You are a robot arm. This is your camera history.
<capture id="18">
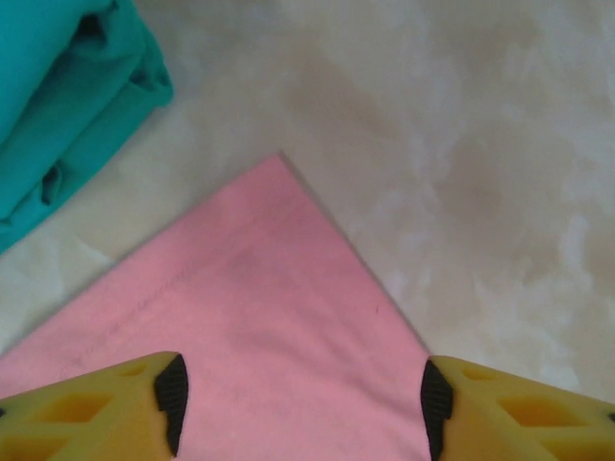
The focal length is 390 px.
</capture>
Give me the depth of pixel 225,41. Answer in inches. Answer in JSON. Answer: {"answer_in": 5.4}
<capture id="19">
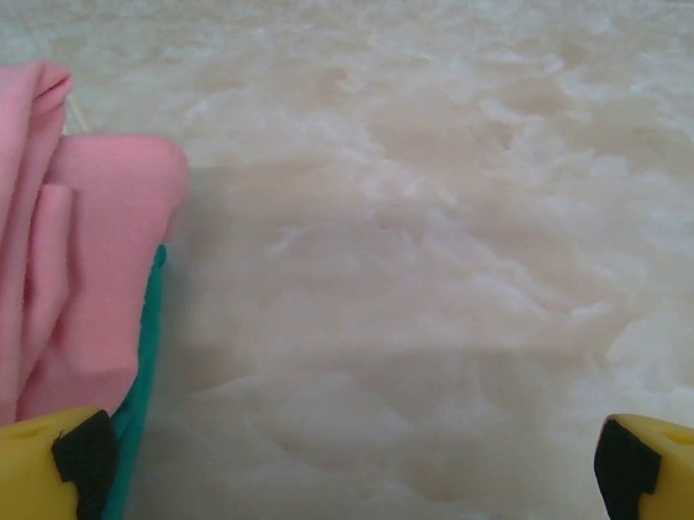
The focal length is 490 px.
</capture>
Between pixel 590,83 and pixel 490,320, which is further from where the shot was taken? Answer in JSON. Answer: {"answer": "pixel 590,83"}
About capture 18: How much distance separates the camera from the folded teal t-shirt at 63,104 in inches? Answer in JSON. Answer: {"answer_in": 3.6}
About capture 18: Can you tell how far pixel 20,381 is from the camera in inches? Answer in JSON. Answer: {"answer_in": 5.0}
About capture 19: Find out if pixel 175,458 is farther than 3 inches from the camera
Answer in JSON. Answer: {"answer": true}
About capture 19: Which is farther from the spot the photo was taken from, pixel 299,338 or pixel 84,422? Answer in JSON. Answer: {"answer": "pixel 299,338"}
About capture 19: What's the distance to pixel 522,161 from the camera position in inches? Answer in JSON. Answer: {"answer_in": 8.8}
